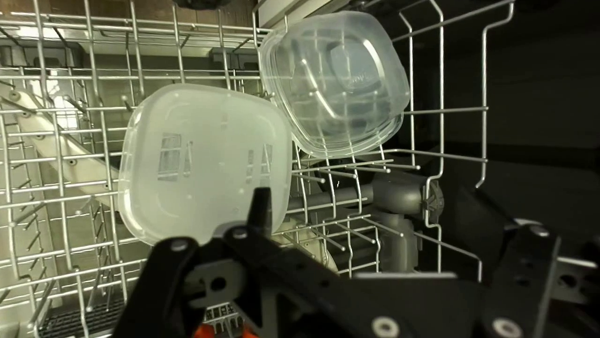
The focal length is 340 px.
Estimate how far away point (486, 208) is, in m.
0.135
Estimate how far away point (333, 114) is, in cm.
36.7
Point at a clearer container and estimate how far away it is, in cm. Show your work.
Position in the image: (334, 74)
Endpoints: (311, 17), (362, 151)
Span in pixels = √((362 - 311)² + (151 - 17)²) = 143 px
Actual span ≈ 16.2 cm
Depth = focal length · actual span / span in pixels = 340 · 16.2 / 143 = 38.5 cm
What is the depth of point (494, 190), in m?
0.381
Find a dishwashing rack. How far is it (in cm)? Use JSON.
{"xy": [69, 301], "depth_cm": 41.3}
